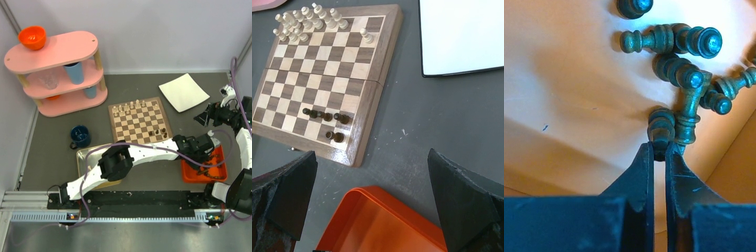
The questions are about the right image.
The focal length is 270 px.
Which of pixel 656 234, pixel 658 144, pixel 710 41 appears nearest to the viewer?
pixel 710 41

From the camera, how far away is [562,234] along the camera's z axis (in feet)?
0.110

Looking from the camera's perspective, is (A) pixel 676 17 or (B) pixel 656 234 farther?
(B) pixel 656 234

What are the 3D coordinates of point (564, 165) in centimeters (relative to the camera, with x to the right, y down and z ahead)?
(-4.0, 2.4, 16.8)

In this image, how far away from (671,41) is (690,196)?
0.297ft

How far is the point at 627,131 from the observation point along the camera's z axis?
0.169 m

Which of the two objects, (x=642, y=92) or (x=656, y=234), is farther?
(x=656, y=234)

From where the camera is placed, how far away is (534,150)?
162 millimetres

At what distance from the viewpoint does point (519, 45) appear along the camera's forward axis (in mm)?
141

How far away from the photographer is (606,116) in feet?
0.534

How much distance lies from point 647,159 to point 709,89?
7.2cm

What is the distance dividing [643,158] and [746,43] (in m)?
0.106

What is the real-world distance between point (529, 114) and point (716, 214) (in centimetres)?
13.9

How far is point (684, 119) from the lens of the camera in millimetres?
159

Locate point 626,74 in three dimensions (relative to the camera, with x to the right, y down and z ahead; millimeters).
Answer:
(-2, -30, 156)

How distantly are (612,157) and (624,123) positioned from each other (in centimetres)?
2.4

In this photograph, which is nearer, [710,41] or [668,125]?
[710,41]

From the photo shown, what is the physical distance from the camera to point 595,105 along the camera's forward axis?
0.159 m

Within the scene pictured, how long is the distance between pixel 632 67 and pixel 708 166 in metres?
0.092

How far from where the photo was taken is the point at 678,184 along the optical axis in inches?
3.47

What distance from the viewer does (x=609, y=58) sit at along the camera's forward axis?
5.94 inches

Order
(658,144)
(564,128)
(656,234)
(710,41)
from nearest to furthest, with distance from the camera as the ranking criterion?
1. (710,41)
2. (658,144)
3. (564,128)
4. (656,234)

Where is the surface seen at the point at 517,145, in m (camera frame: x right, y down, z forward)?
(-0.063, 0.011, 0.159)
